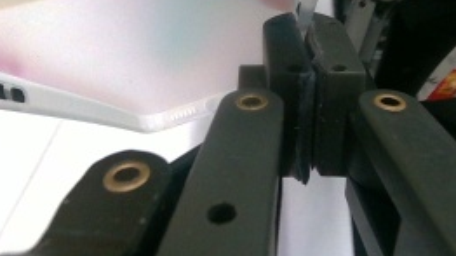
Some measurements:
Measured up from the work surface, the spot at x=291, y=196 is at 0.000 meters.
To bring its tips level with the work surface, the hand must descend 0.161 meters.
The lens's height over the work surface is 0.232 meters.
